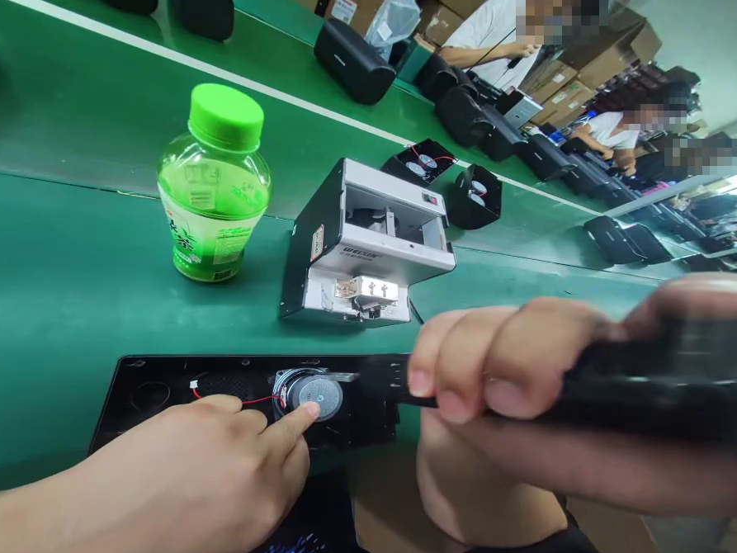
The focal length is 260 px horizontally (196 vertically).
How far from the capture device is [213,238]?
0.17 metres

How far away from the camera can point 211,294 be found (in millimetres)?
250

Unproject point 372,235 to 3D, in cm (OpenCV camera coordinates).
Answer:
(0.2, -4.4, 21.9)

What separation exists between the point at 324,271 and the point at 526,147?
122.9 centimetres

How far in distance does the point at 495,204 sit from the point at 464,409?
0.65m

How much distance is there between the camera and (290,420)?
0.564 feet

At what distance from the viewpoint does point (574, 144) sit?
1.68m

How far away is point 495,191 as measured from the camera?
67.2 cm

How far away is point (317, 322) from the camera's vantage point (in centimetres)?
27.7

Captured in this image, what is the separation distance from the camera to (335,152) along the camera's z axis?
505mm

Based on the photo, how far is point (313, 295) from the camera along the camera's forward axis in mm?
233

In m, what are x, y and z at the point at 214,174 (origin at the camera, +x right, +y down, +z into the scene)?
(-0.112, -0.098, 0.176)

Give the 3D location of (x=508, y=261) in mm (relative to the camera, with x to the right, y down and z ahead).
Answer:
(338, -47, 706)

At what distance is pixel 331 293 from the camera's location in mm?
245
